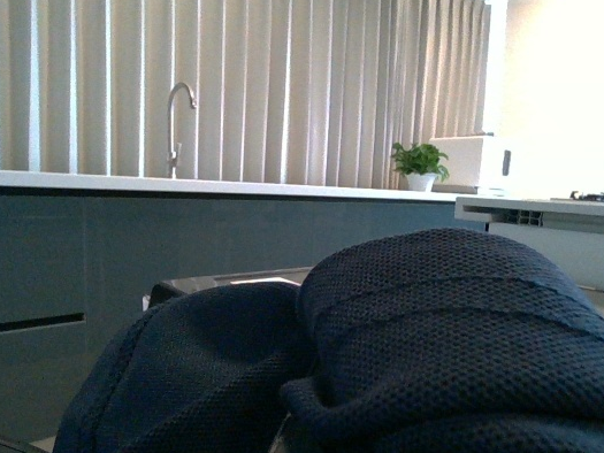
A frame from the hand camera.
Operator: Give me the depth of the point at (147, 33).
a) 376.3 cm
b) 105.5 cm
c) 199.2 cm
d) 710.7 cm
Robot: c
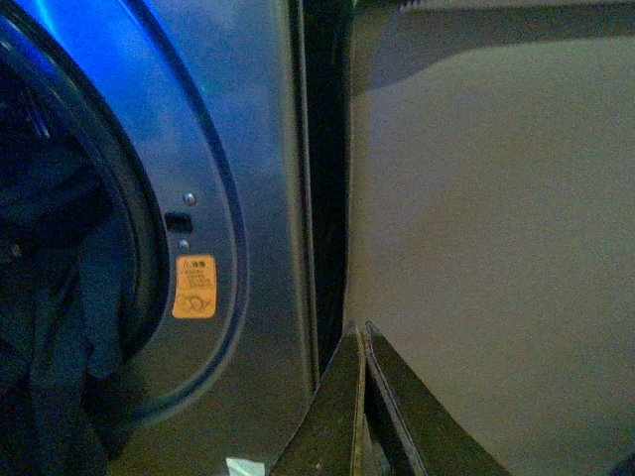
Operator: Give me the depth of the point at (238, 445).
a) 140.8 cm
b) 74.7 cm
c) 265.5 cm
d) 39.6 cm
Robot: d
